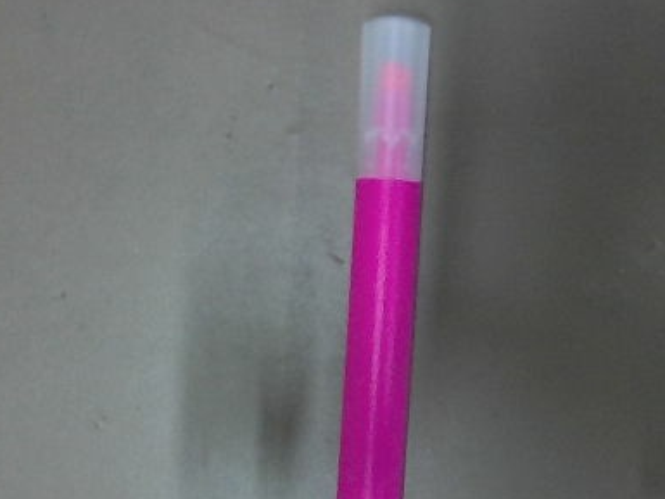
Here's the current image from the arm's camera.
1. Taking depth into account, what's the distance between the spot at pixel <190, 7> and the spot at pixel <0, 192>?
My estimate is 6.2 cm.
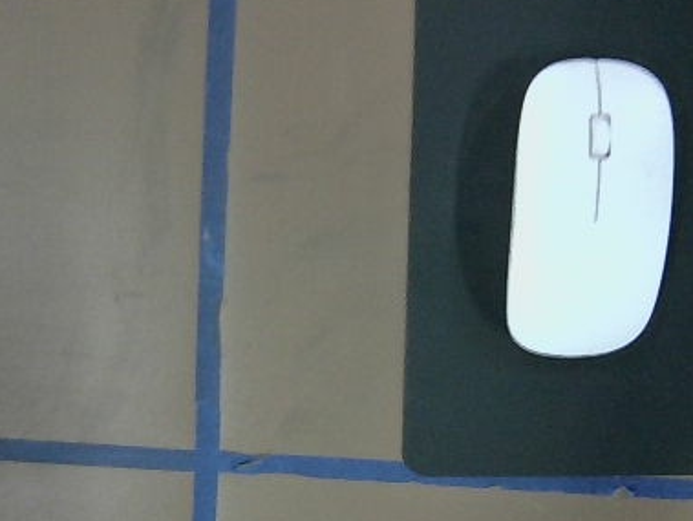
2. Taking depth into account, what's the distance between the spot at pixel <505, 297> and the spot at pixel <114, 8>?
My estimate is 18.3 cm.
